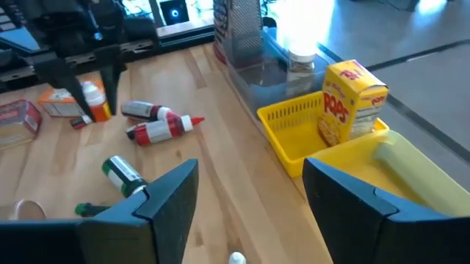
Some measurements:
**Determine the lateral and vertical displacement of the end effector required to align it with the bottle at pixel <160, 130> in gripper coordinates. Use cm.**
13.4 centimeters left, then 8.6 centimeters down

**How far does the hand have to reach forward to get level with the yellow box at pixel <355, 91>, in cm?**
18.1 centimeters

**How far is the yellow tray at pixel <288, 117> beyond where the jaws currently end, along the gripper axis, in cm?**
28.1 centimeters

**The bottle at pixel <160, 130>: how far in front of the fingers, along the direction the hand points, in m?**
0.277 meters

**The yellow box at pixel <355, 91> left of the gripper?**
No

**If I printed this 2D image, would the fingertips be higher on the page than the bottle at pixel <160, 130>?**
No

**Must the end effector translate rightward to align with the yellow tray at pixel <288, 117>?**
Yes

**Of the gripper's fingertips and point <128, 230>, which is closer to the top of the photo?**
The gripper's fingertips

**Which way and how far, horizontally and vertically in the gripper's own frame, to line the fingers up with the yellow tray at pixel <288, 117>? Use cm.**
7.9 centimeters right, then 6.4 centimeters down

